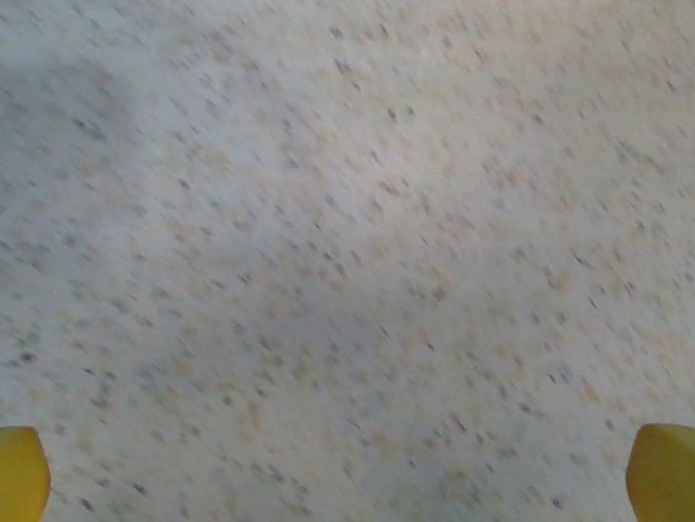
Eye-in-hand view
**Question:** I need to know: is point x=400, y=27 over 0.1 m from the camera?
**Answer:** yes

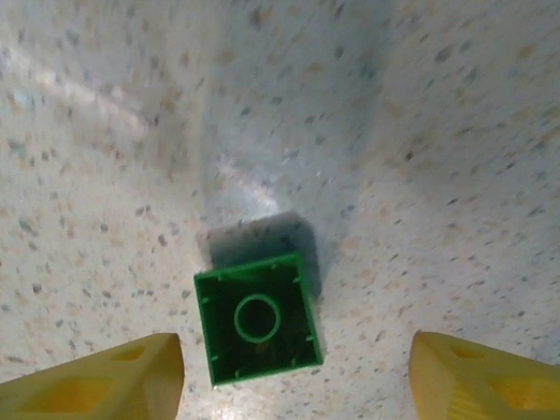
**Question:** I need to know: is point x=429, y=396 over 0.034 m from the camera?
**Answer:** yes

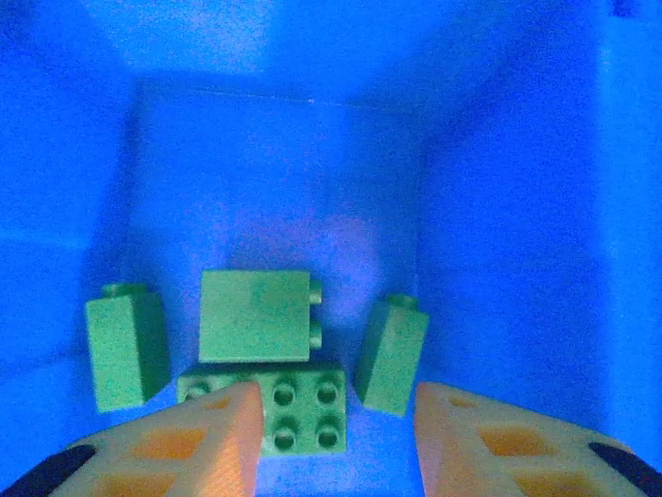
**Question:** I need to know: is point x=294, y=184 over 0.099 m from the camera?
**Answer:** yes

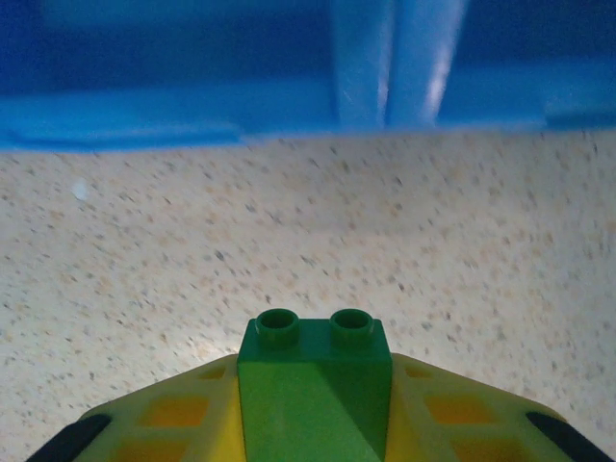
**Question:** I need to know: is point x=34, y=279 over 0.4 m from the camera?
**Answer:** no

